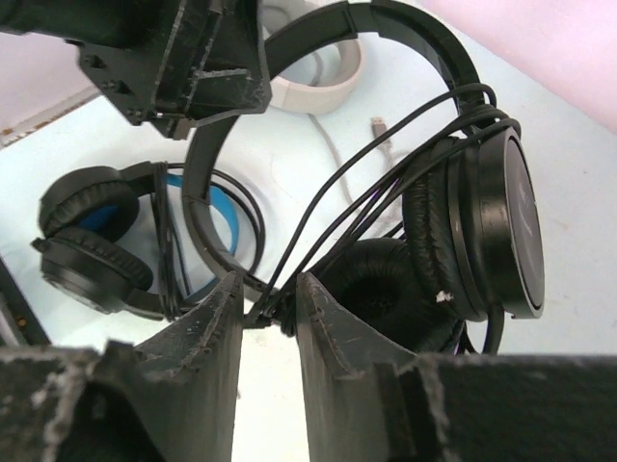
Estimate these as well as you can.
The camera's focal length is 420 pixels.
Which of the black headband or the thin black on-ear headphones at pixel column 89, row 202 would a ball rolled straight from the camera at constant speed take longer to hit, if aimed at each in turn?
the thin black on-ear headphones
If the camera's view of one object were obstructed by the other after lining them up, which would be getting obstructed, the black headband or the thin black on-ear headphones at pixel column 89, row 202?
the thin black on-ear headphones
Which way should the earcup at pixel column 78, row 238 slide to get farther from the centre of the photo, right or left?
left
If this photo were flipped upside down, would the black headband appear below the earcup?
yes
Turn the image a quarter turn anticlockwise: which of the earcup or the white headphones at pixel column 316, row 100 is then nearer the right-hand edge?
the earcup
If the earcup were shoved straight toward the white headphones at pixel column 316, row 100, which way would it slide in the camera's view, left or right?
right
